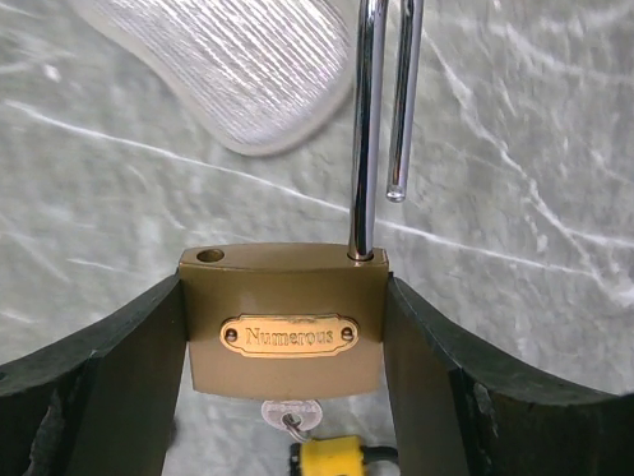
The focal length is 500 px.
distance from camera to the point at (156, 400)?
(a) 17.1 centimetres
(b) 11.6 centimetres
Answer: (b) 11.6 centimetres
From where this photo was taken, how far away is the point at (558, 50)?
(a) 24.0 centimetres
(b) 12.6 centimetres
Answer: (a) 24.0 centimetres
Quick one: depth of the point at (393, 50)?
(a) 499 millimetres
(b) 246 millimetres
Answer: (b) 246 millimetres
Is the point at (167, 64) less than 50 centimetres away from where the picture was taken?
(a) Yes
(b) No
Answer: (a) Yes
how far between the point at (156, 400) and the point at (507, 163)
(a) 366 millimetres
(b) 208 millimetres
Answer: (b) 208 millimetres
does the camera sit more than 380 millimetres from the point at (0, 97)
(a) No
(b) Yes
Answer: (a) No
